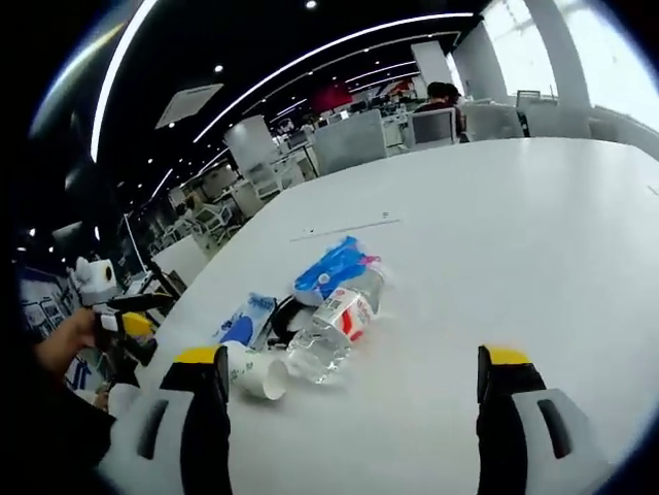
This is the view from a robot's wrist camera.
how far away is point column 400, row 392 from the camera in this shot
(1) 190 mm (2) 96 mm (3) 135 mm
1
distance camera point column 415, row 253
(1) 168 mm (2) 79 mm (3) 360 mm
3
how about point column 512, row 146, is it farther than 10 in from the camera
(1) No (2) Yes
2
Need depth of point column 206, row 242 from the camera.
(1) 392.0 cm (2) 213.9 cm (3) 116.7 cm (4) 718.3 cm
1
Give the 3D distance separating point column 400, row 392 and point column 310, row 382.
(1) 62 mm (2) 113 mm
2
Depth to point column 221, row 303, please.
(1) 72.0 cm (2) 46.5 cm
2
